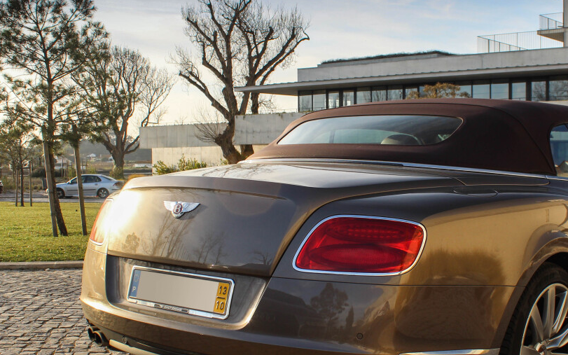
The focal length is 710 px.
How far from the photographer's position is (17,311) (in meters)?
6.10

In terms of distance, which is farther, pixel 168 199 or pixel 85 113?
pixel 85 113

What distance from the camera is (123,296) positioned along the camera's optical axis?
3190 millimetres

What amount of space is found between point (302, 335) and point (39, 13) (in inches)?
532

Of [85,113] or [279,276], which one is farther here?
[85,113]

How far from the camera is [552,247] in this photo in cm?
303

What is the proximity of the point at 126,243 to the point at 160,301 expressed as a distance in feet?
1.19

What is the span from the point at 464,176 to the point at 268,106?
46.9 metres

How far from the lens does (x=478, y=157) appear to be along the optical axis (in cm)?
347

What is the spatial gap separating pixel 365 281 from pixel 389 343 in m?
0.24

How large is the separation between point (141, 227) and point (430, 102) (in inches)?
72.1

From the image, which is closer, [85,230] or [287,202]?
[287,202]

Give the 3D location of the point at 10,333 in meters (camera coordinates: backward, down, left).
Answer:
(-5.29, 1.14, 1.98)

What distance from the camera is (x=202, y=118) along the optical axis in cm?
5203

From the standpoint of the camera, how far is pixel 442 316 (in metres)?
2.62

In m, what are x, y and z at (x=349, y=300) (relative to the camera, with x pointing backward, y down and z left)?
(-2.54, 0.44, -0.24)

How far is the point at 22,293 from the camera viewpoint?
7.09 metres

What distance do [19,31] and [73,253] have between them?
6.04 meters

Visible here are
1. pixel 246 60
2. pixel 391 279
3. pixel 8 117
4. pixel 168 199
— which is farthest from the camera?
pixel 246 60

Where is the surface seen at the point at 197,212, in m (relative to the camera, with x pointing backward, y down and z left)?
(-2.95, 0.15, 0.35)

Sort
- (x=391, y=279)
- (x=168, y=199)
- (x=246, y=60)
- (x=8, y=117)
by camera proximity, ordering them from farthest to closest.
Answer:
1. (x=246, y=60)
2. (x=8, y=117)
3. (x=168, y=199)
4. (x=391, y=279)

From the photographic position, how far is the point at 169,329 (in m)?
2.89

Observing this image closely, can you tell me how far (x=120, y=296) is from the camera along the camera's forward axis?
3.21 meters
